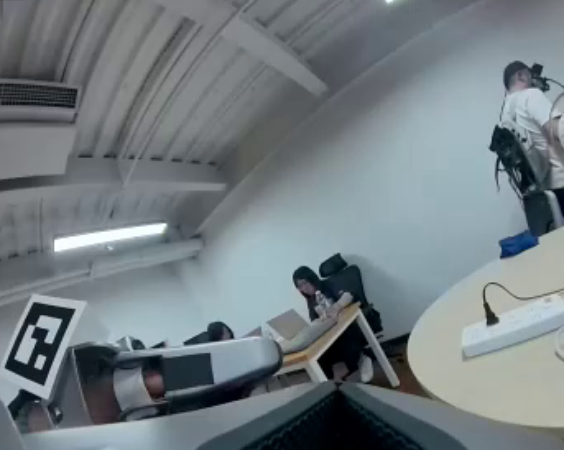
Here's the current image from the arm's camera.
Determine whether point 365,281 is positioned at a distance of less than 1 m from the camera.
nope
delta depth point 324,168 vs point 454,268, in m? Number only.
0.73
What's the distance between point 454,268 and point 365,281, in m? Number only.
0.85
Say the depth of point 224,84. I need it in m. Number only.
2.18
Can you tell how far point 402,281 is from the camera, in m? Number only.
2.02
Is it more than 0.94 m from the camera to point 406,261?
yep
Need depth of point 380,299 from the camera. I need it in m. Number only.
2.16
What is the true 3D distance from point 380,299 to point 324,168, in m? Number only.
1.41
